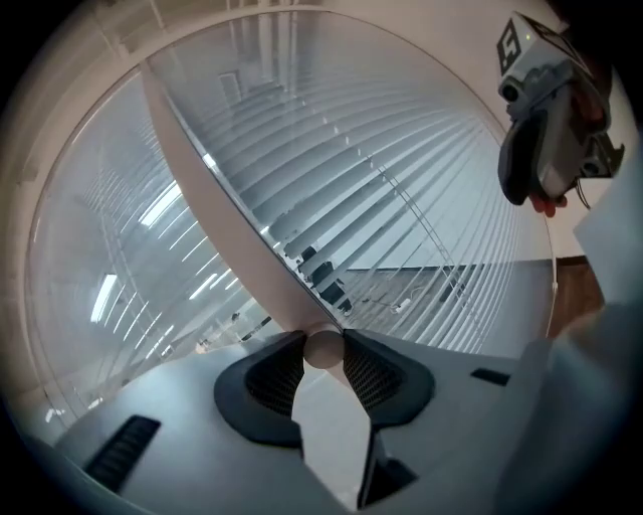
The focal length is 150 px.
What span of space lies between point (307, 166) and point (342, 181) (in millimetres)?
40

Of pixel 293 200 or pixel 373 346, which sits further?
pixel 293 200

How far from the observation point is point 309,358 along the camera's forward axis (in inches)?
3.70

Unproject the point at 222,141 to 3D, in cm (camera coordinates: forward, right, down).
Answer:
(12.9, -11.4, -13.2)

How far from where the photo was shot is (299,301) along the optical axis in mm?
105

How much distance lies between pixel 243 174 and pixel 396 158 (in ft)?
0.60

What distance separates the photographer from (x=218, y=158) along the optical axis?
0.417 feet

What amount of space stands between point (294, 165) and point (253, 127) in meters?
0.08

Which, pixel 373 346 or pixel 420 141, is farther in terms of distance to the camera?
pixel 420 141

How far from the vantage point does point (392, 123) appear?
169mm

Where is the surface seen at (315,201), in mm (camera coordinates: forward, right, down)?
(146, -7, -56)

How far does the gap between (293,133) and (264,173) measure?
6.5 cm

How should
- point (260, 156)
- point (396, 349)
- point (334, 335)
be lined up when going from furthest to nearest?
point (260, 156)
point (334, 335)
point (396, 349)

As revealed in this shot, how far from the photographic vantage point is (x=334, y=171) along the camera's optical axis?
0.15 metres

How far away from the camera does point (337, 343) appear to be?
0.313 ft

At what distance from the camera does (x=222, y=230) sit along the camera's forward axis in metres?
0.10

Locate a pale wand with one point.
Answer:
(232, 217)

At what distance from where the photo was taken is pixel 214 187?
0.352 feet
